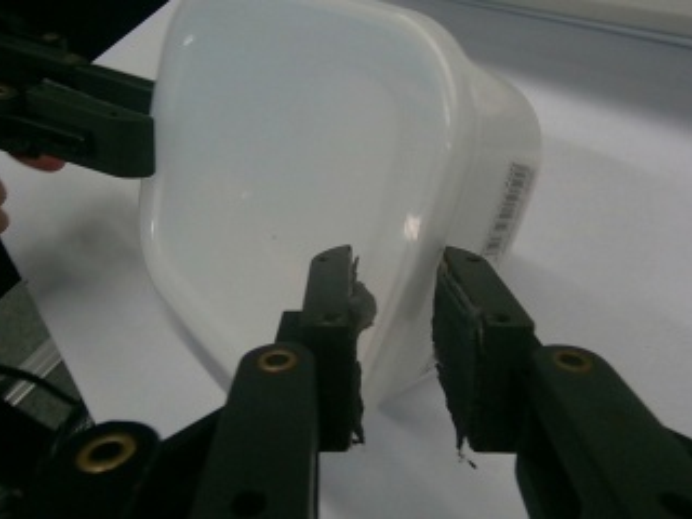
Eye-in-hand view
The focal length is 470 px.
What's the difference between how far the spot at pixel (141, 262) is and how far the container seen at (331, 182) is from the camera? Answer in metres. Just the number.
0.141

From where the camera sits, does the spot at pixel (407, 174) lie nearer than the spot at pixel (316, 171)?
Yes.

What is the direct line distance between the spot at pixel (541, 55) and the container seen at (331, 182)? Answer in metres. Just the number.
0.178

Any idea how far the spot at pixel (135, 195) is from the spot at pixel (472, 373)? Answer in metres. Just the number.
0.275

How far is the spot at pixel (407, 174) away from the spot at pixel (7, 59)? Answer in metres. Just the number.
0.180

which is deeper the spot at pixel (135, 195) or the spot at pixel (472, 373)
spot at pixel (135, 195)

